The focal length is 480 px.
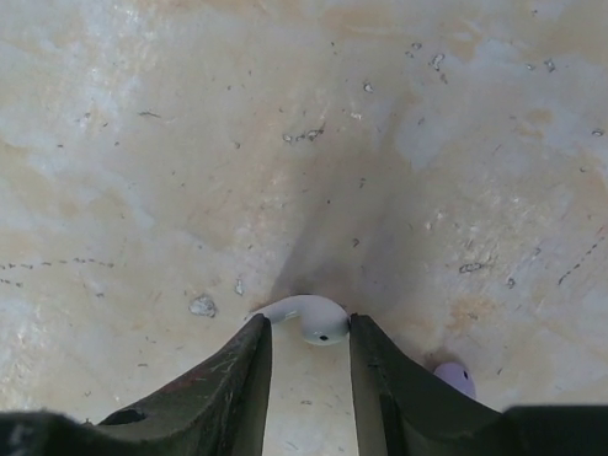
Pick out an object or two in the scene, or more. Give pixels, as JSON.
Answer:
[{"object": "lavender earbud", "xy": [457, 380]}]

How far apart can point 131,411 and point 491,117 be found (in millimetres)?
111

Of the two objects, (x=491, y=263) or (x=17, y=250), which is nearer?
(x=491, y=263)

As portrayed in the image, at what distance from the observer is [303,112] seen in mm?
136

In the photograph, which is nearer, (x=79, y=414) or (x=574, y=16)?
(x=574, y=16)

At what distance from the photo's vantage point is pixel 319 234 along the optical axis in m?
0.14

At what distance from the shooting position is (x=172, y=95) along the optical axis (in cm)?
14.0

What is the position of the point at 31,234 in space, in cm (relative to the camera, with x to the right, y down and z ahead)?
(-8.9, 0.2, 16.0)

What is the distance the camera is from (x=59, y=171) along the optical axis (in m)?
0.15

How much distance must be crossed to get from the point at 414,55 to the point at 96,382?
15.3 centimetres

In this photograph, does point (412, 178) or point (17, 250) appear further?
point (17, 250)

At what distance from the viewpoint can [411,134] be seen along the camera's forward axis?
133 mm

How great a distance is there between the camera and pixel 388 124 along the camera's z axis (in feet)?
0.44

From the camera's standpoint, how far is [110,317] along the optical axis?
165 millimetres

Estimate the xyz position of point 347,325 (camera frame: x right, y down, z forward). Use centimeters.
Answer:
(1.4, 3.0, 14.9)

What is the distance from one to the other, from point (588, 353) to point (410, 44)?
0.11m

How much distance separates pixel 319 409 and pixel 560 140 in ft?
0.37

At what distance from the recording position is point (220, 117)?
140 millimetres
